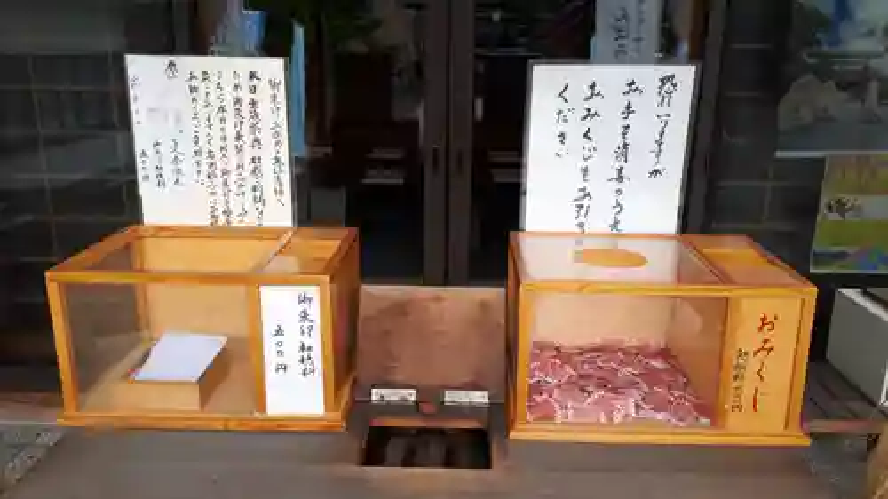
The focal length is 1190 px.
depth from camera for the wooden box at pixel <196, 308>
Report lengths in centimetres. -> approx. 186.8 centimetres
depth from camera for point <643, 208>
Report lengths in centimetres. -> approx. 185.3 centimetres
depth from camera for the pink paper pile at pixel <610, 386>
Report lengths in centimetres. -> approx. 180.4 centimetres
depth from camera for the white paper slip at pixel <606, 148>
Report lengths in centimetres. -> approx. 183.7 centimetres
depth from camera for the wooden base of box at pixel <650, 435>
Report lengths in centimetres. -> approx. 168.1 centimetres
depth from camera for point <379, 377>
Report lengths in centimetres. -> approx. 183.4 centimetres
